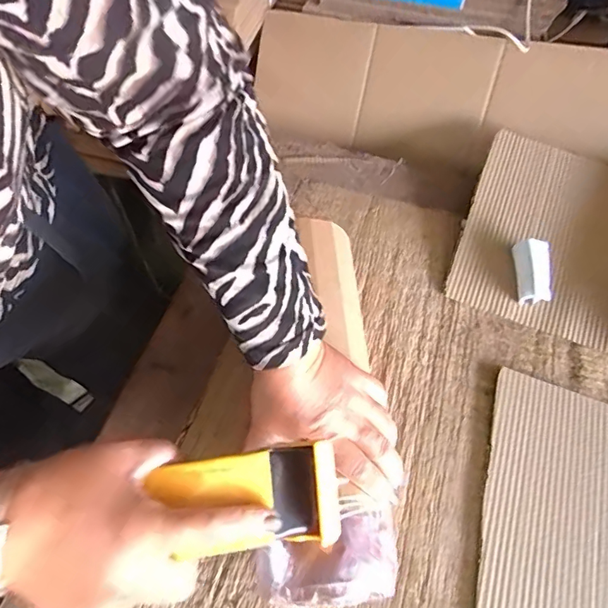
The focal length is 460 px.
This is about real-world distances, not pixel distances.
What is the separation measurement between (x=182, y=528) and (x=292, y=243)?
19.9 centimetres

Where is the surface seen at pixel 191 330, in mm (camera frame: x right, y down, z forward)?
(-133, 31, 540)

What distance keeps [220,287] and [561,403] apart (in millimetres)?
417

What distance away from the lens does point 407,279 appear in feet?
1.968

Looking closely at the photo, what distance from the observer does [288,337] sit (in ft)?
1.136

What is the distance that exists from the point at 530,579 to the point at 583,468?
0.132m

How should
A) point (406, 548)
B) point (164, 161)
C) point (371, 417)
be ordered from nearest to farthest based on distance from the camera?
point (164, 161) < point (371, 417) < point (406, 548)

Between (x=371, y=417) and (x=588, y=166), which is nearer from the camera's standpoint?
(x=371, y=417)

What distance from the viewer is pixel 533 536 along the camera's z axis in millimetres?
456

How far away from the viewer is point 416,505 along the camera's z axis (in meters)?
0.456

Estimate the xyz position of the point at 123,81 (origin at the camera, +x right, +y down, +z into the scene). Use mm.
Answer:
(-91, -112, 231)

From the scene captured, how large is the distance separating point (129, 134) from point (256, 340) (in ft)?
0.529

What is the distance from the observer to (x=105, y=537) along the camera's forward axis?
0.790ft

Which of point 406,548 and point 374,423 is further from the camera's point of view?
point 406,548

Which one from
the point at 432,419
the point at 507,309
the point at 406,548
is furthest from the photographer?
the point at 507,309

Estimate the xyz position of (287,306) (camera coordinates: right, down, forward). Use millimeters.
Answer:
(-12, 2, 342)

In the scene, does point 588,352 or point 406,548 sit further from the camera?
point 588,352

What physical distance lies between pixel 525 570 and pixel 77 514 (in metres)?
0.412

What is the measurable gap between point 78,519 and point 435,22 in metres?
0.777

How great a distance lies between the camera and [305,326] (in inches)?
13.88

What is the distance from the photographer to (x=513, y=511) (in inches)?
18.31

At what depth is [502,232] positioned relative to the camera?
0.613 metres

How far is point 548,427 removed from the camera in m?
0.508
